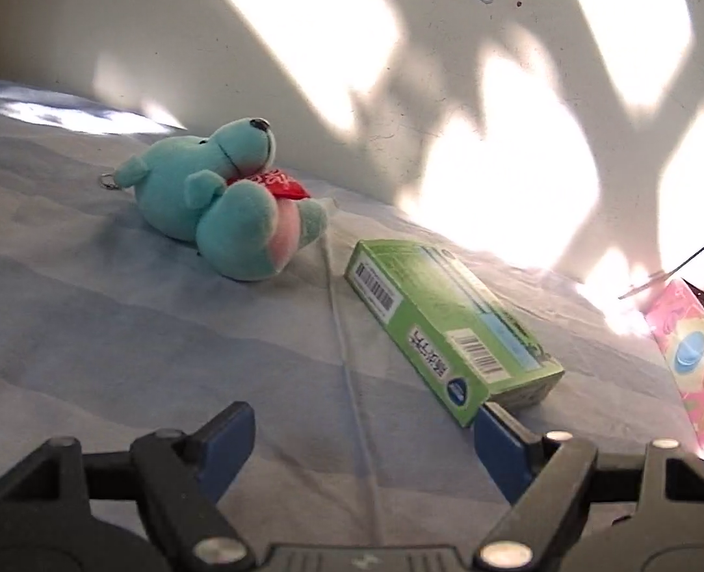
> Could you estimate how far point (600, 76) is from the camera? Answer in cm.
around 35.5 cm
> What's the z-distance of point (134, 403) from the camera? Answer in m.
around 0.157 m
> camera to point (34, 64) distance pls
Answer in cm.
around 32.5 cm
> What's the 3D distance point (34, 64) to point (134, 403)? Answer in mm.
around 352 mm
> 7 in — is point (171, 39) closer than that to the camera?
no
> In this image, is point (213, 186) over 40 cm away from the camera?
no
